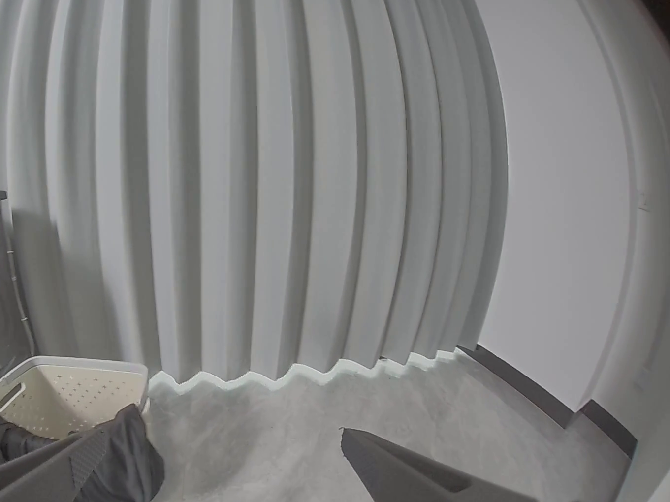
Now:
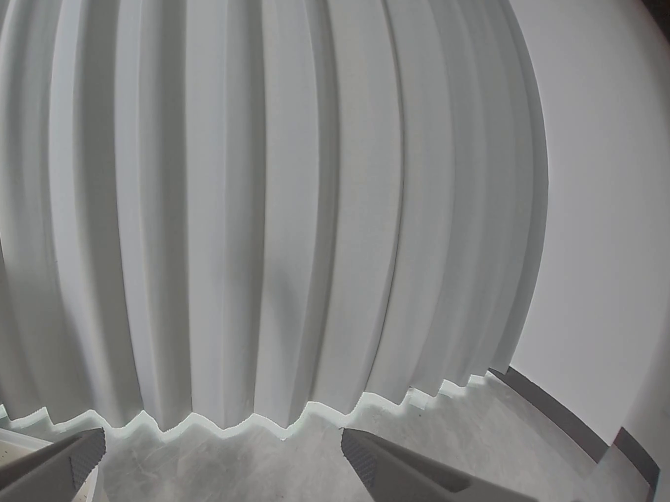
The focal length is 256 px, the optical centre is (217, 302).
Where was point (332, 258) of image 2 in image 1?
[307, 248]
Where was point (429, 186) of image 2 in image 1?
[385, 192]
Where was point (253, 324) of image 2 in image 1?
[249, 296]
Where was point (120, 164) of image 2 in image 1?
[153, 179]
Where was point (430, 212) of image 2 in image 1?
[385, 212]
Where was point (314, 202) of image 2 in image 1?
[291, 207]
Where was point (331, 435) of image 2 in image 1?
[313, 389]
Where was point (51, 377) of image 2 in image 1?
[91, 341]
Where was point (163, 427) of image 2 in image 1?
[178, 381]
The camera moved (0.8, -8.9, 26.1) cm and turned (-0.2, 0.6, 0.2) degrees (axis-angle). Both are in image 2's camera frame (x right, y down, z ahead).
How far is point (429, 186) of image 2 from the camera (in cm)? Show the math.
Match in image 1: (385, 192)
Lens distortion: too large to triangulate
Estimated depth ~ 59.6 cm
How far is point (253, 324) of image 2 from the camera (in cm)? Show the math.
Match in image 1: (249, 296)
Lens distortion: small
Without the rotation = (249, 296) rotated by (0.2, -0.6, -0.2) degrees = (246, 295)
Parallax in y = 295 - 324 = -29 px
Pixels from centre = 295 - 302 = -7 px
Depth = (focal length * move down - pixels from centre * move ahead) / parallax = (256 * (-8.9) - (-7) * 26.1) / (-29) = (-2278.4 - (-182.7)) / (-29) = -2095.7 / (-29) = 72.3 cm
